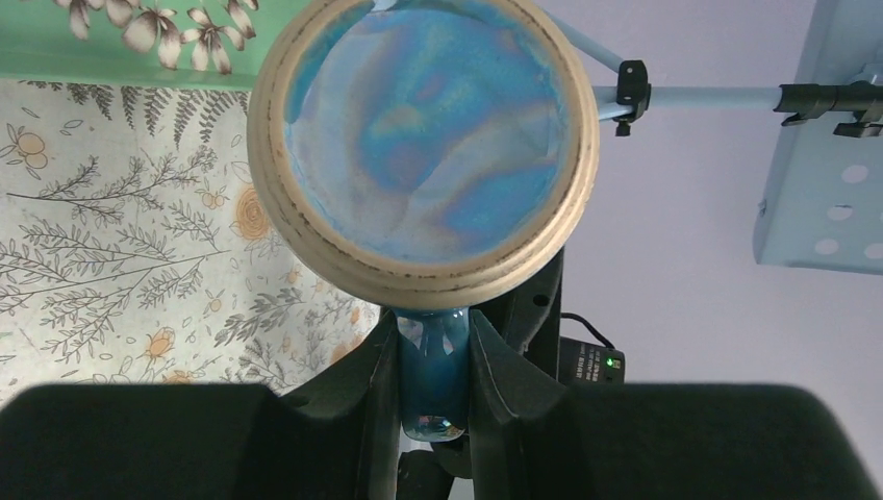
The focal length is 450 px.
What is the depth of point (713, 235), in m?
0.632
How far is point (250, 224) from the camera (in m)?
0.349
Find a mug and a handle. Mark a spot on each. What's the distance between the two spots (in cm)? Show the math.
Mug: pixel (424, 109), depth: about 9.6 cm
Handle: pixel (433, 330), depth: about 11.3 cm
Offset across the image: about 5.0 cm
Depth offset = 11.3 - 9.6 = 1.7 cm
Total distance = sqrt(offset across the image^2 + depth offset^2) = sqrt(5.0^2 + 1.7^2) = 5.3 cm
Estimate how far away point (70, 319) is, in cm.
23.1
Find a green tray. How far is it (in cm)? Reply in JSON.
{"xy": [59, 47], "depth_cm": 20.9}
